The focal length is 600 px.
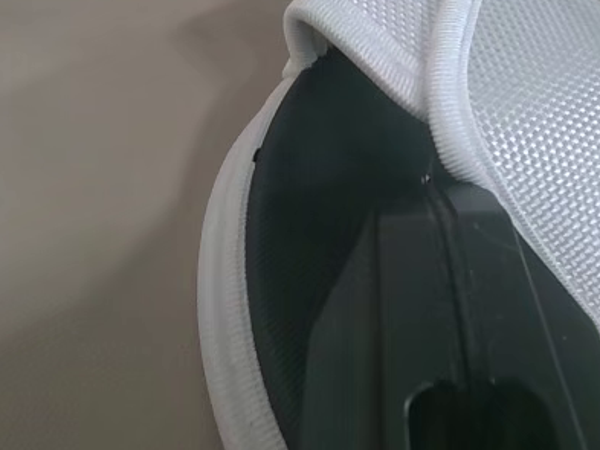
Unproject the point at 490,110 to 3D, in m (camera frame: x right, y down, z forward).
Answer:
(0.030, -0.018, 0.091)

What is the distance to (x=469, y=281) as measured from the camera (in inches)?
2.51

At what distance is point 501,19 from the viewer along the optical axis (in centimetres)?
9.9

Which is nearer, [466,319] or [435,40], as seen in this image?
[466,319]

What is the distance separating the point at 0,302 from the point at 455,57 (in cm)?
7.7

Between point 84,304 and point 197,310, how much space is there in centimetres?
1.6

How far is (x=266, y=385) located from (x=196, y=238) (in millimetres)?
33

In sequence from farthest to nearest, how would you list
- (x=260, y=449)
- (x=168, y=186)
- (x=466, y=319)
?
(x=168, y=186), (x=260, y=449), (x=466, y=319)

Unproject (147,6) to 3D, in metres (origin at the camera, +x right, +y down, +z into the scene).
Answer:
(-0.032, -0.046, 0.128)

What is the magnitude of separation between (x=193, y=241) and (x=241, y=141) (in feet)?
0.063

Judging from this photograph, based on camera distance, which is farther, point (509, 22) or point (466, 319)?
point (509, 22)

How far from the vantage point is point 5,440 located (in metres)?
0.084

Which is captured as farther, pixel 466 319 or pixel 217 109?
pixel 217 109

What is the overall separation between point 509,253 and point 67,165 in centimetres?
7.4

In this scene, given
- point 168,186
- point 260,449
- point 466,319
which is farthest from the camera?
point 168,186

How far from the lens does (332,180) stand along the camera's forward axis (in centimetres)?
9.4

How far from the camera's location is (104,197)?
104mm

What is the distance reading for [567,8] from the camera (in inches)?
4.06

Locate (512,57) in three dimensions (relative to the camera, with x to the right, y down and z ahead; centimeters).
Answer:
(3.6, -2.8, 9.6)

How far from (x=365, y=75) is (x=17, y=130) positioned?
0.059 metres

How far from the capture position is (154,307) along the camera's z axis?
9.8 cm

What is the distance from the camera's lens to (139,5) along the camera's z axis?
0.127 metres

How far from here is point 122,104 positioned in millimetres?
114
